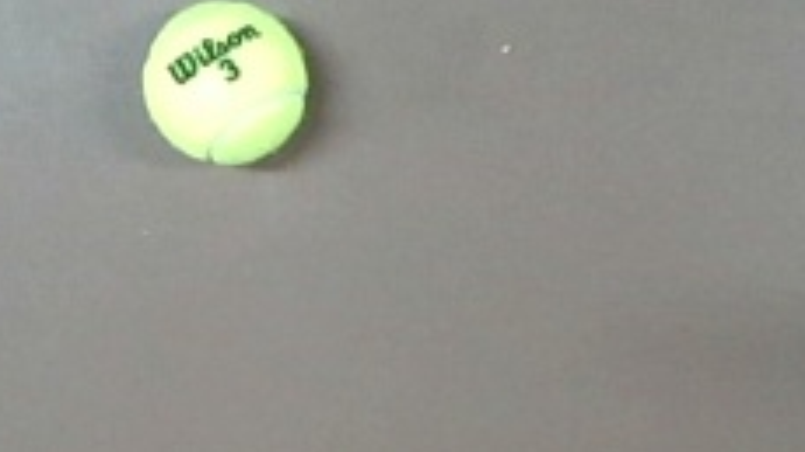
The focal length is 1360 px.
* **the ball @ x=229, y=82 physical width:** 69 mm
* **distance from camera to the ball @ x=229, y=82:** 546 mm
